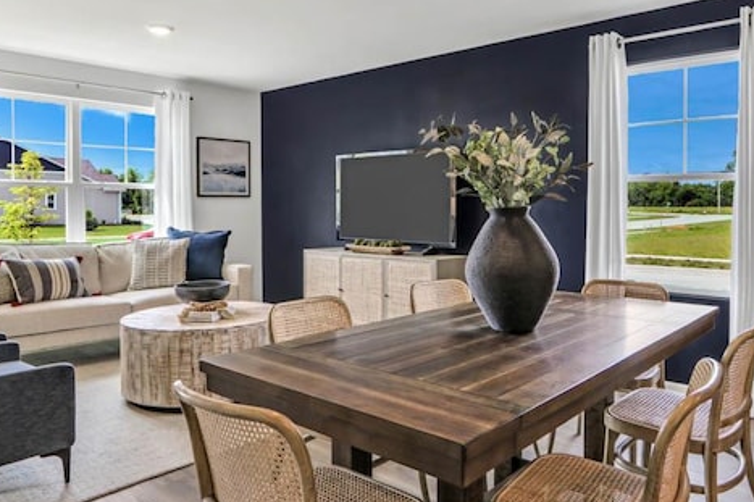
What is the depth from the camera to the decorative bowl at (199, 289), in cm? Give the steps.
Edge pixels: (174, 291), (230, 290)
Physical size parallel to the image plane ≈ 34.2 cm
Size in the image = √((230 - 174)² + (291 - 290)²) = 56 px
Focal length ≈ 600 px
Depth = focal length · physical size / size in the image = 600 · 34.2 / 56 = 366.4 cm
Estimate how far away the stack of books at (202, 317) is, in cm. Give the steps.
Edge pixels: (186, 317), (220, 317)
Physical size parallel to the image plane ≈ 20.7 cm
Size in the image = 220 - 186 = 34 px
Depth = focal length · physical size / size in the image = 600 · 20.7 / 34 = 365.3 cm
